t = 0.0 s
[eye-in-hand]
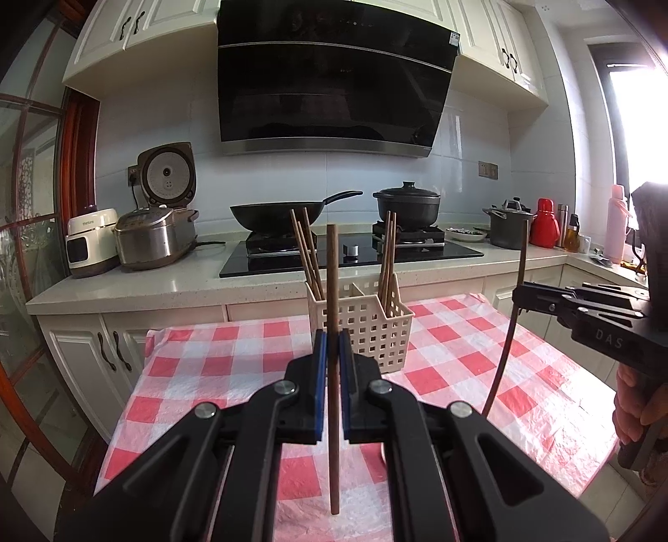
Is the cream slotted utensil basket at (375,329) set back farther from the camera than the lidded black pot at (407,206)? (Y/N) N
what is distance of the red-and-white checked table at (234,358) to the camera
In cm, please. 43.7 cm
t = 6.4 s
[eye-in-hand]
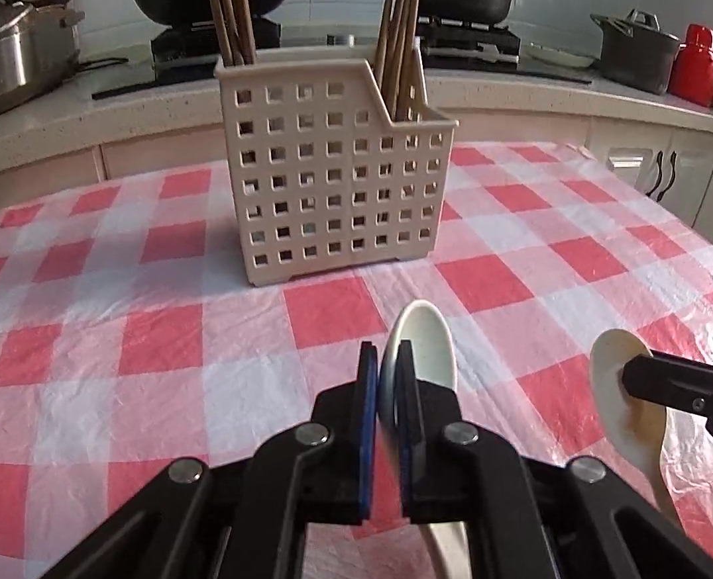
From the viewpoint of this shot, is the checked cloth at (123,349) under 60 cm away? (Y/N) Y
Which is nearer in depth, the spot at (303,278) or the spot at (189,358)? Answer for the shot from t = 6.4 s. the spot at (189,358)
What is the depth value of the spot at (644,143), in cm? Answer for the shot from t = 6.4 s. 64.6 cm
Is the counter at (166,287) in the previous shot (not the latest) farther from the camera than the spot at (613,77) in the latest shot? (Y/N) N
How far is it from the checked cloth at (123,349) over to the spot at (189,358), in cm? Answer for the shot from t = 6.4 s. 5.0 cm
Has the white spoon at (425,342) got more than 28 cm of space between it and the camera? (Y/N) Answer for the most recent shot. N
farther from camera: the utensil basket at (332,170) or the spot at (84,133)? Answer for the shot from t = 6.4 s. the spot at (84,133)
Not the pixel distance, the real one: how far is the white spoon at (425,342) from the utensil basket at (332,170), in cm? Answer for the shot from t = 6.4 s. 14.6 cm
